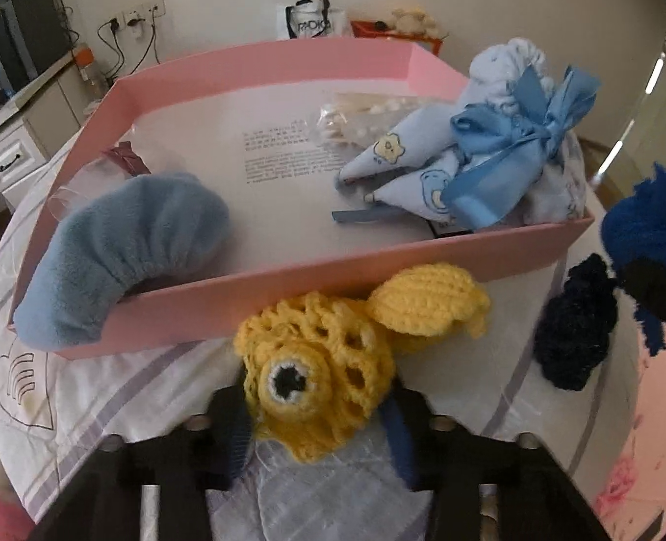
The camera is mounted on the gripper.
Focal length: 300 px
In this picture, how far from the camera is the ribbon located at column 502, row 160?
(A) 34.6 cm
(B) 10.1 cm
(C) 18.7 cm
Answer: (B) 10.1 cm
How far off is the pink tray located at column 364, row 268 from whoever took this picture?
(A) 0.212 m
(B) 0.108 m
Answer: (B) 0.108 m
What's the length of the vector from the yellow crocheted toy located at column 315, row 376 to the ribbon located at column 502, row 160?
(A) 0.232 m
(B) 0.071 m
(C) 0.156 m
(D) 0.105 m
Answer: (D) 0.105 m
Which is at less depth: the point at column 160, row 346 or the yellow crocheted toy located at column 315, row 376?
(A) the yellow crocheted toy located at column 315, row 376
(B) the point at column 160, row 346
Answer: (A) the yellow crocheted toy located at column 315, row 376
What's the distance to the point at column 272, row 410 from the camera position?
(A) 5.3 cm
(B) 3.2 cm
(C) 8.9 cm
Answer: (C) 8.9 cm
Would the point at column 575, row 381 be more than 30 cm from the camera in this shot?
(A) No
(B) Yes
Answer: (A) No
